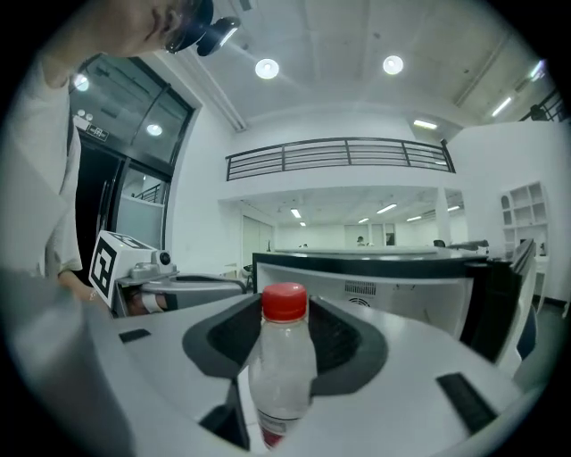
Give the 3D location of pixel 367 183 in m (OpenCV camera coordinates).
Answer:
(1.659, -0.949, 2.474)

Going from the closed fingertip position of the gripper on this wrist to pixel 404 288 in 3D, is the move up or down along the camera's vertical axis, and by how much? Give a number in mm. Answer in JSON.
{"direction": "down", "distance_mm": 96}

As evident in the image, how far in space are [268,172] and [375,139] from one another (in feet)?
9.354

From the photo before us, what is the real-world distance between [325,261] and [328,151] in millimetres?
3470

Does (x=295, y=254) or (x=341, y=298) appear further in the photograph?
(x=341, y=298)

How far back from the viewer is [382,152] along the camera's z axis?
261.2 cm

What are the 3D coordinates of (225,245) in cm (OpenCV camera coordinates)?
(-170.9, 46.8, 346.5)

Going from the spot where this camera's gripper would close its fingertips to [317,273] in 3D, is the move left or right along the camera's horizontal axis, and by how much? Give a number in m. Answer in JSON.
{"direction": "right", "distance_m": 0.054}

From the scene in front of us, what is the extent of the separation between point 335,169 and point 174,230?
11.108 ft

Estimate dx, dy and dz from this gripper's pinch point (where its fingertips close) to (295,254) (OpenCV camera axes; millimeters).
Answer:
(23, -2, 151)

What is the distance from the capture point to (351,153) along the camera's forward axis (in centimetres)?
278.9

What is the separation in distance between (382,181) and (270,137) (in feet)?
10.095

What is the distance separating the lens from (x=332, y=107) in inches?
115.15

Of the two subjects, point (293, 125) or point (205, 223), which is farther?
point (293, 125)

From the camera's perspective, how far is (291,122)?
325.8cm

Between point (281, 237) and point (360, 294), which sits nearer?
point (360, 294)

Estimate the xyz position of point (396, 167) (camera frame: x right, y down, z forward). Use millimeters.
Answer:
(2463, -1392, 2371)

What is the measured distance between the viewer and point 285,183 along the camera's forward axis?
2820 mm

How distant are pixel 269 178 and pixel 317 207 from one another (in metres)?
2.174

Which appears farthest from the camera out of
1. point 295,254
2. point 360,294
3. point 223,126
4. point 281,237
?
point 281,237

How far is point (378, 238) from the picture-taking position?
639.4 centimetres

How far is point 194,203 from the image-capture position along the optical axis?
2.449 metres

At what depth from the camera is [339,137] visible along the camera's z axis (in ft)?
9.568

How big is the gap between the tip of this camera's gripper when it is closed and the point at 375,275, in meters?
0.124

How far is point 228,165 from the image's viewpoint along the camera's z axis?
3.375 metres

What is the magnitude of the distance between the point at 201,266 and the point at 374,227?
771.5 centimetres

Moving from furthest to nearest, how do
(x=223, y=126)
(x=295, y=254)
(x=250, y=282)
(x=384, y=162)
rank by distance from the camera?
(x=250, y=282)
(x=223, y=126)
(x=384, y=162)
(x=295, y=254)
